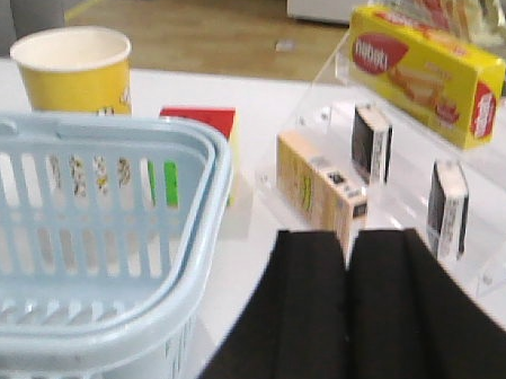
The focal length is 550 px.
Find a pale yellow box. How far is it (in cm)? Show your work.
Pixel: (434, 75)
Edge pixels: (405, 111), (442, 30)
Size in pixels = sqrt((442 - 405)^2 + (111 - 30)^2) = 89 px
True size: about 9.0 cm
Distance from the camera = focal length * true size / size in pixels = 550 * 9.0 / 89 = 55.6 cm
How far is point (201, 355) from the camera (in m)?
0.477
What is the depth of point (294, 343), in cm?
8.2
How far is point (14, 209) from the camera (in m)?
0.477
